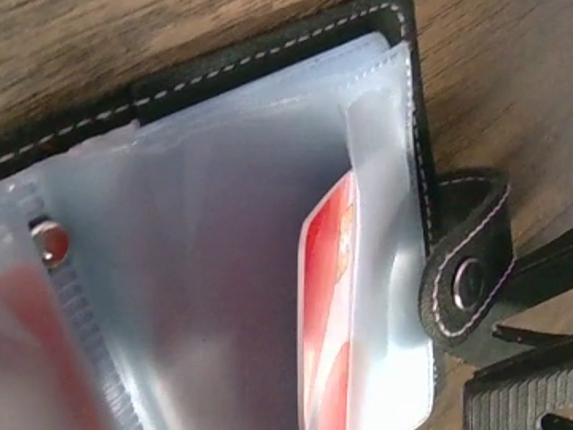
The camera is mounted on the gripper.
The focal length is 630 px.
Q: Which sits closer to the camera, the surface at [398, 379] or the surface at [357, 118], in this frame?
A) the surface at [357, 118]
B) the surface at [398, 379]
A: A
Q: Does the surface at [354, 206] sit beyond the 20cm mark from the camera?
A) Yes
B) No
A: B
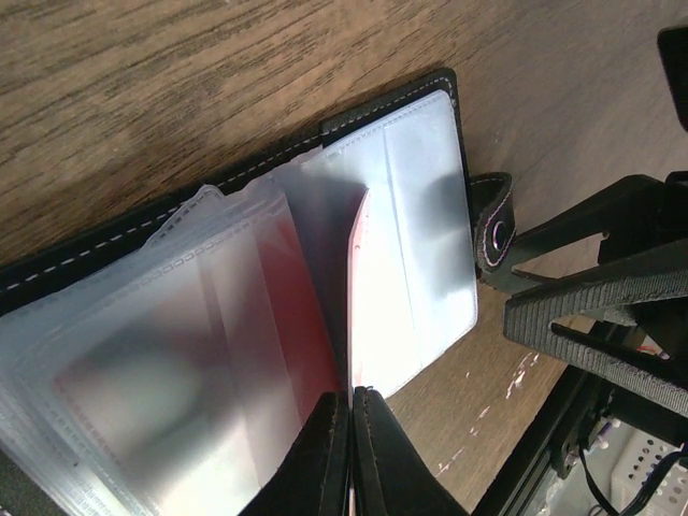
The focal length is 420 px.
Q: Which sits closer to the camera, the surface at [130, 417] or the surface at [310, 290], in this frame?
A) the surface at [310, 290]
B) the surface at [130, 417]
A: B
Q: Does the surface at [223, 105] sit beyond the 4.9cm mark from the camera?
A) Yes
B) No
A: A
